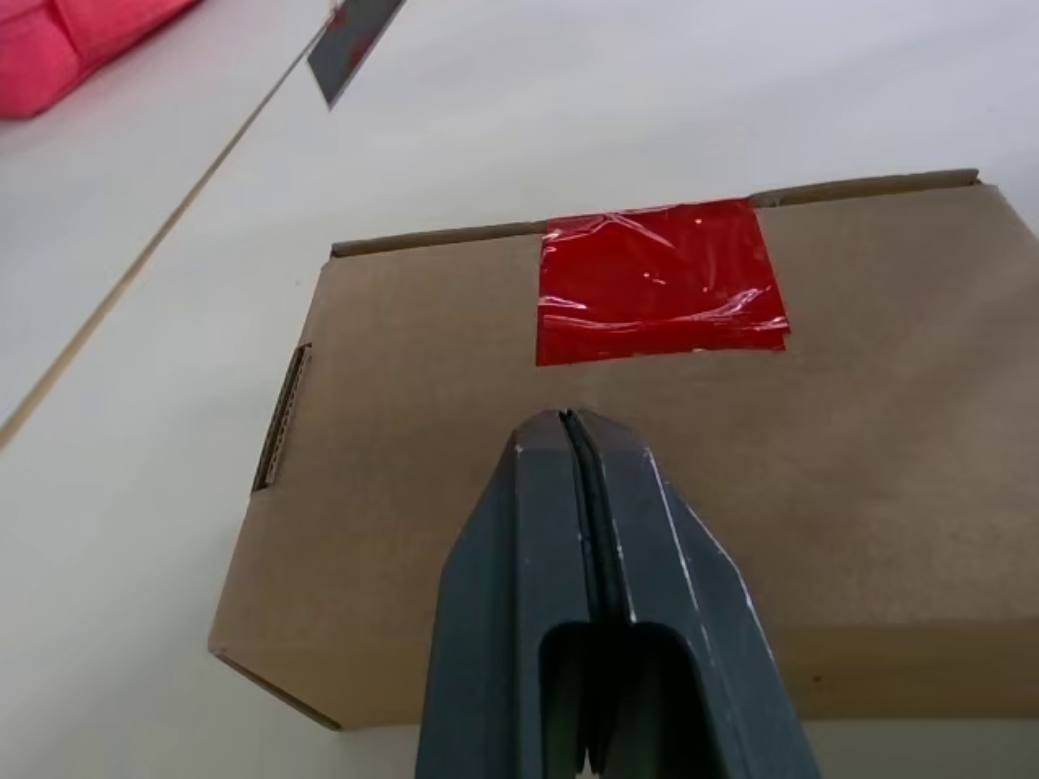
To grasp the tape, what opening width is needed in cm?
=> It measures about 4.3 centimeters.
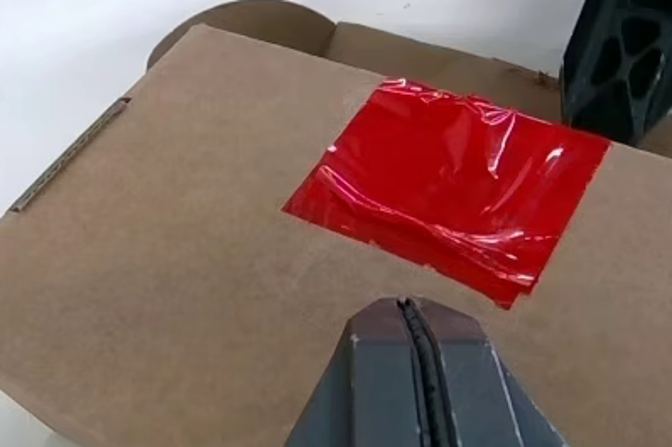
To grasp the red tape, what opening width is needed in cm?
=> It measures about 4.6 centimeters.
